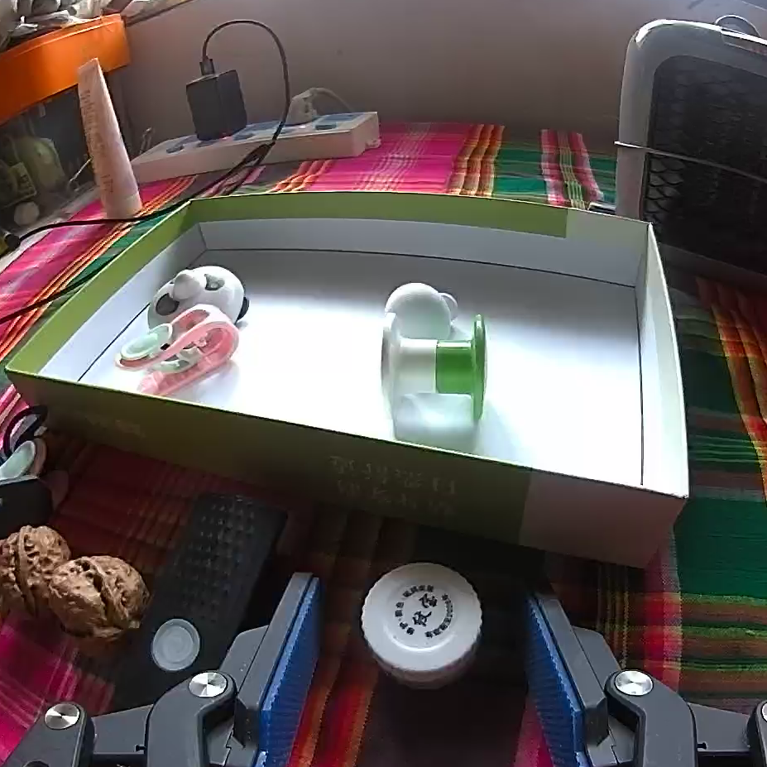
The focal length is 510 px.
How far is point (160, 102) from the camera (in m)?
0.468
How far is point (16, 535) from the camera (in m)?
0.121
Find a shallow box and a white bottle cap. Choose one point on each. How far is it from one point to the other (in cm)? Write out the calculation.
Shallow box: pixel (599, 450), depth ≈ 15.5 cm
White bottle cap: pixel (419, 614), depth ≈ 10.8 cm
Gap across the image ≈ 6.8 cm
Depth gap = 15.5 - 10.8 = 4.7 cm
Distance = √(gap across the image² + depth gap²) = √(6.8² + 4.7²) = 8.3 cm
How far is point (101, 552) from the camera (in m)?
0.142
